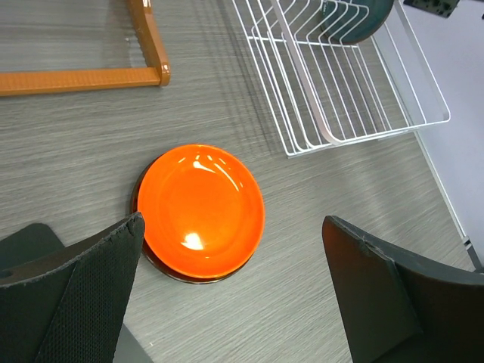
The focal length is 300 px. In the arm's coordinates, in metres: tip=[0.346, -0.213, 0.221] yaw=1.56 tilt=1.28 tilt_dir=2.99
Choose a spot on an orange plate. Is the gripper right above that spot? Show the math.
Orange plate: at (200, 203)
Going straight down, the gripper lands at: (160, 257)
Gap right in the picture ≈ 0.044 m
Gap up in the picture ≈ 0.065 m
Picture right, in the arm's axes = (cos(yaw), sin(yaw)) = (cos(1.56), sin(1.56)) = (0.011, 1.000)
Picture up, in the arm's axes = (-sin(yaw), cos(yaw)) = (-1.000, 0.011)
Move = gap right × picture right + gap up × picture up = 0.044 × (0.011, 1.000) + 0.065 × (-1.000, 0.011) = (-0.065, 0.045) m
Target = tip + move = (0.346, -0.213) + (-0.065, 0.045) = (0.281, -0.168) m
Distance to move = √((-0.065)² + 0.045²) = 0.079 m
Lined up (within 0.02 m)? 0.079 ≥ 0.02, so no
